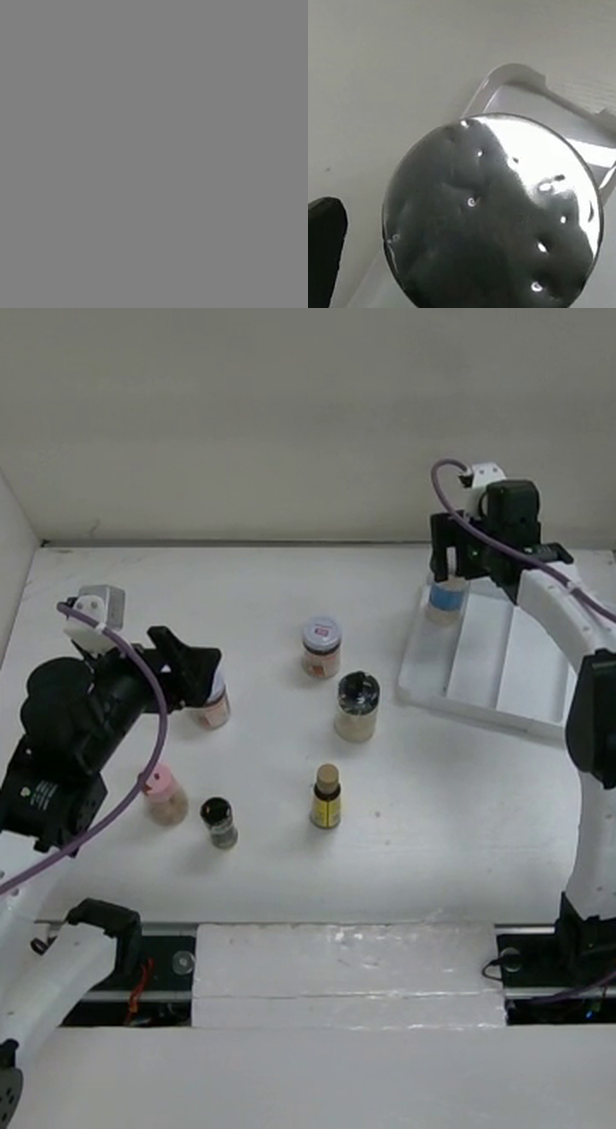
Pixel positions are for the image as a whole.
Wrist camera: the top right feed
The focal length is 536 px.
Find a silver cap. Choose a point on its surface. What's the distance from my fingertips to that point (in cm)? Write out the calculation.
Where the fingertips would meet: at (491, 206), depth ≈ 14.9 cm
Silver cap: at (491, 222), depth ≈ 13.5 cm
Ahead = object depth - fingertip depth = 13.5 - 14.9 = -1.4 cm
Right of the fingertips ≈ 0.0 cm
Down from the fingertips ≈ 0.2 cm
Total distance = √(ahead² + right² + down²) = √((-1.4)² + 0.0² + 0.2²) = 1.4 cm
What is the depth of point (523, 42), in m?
0.297
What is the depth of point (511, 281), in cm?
13.3
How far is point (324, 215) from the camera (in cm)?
13.4
